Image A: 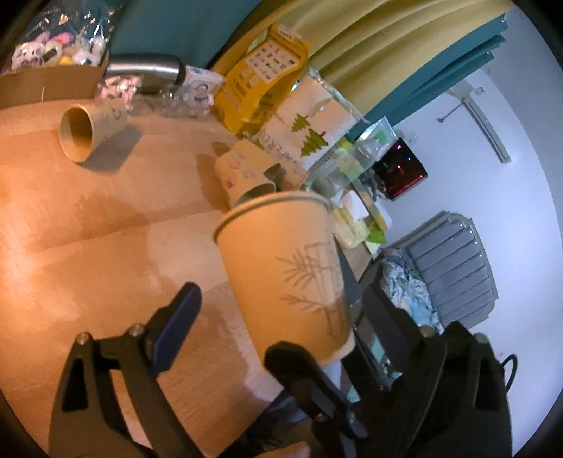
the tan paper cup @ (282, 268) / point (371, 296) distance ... 5 centimetres
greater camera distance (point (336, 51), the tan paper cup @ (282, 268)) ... point (336, 51)
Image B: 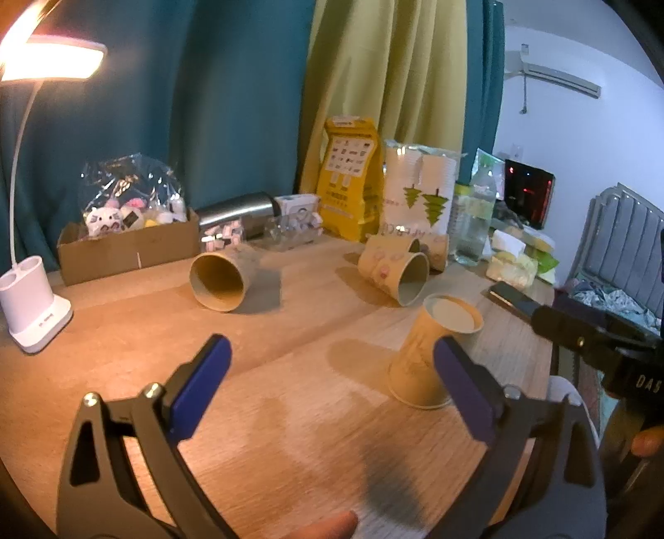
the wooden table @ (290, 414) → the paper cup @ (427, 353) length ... 11 centimetres
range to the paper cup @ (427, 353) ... 17 centimetres
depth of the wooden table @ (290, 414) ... 17 centimetres
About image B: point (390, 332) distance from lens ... 28 centimetres
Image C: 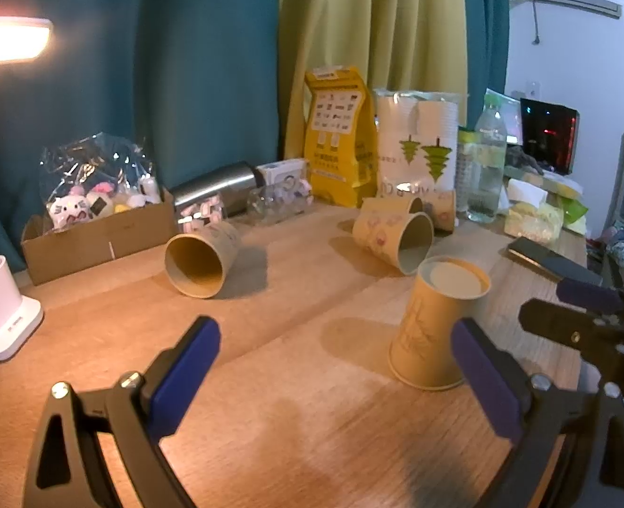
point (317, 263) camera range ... 36 centimetres
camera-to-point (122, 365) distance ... 20 centimetres
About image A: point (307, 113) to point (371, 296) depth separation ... 29 centimetres
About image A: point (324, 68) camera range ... 56 centimetres
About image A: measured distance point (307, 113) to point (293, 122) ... 3 centimetres
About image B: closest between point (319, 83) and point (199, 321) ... point (199, 321)
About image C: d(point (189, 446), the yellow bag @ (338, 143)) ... 50 centimetres
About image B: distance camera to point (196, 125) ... 36 centimetres
